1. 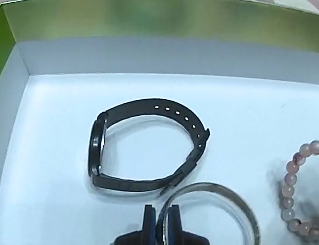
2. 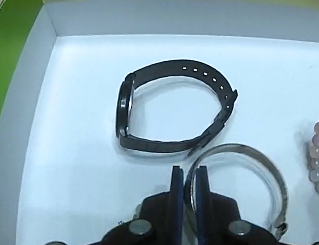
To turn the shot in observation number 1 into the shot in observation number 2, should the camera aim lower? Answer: yes
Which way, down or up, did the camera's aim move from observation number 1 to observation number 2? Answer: down
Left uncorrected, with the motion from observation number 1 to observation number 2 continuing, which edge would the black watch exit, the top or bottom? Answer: top
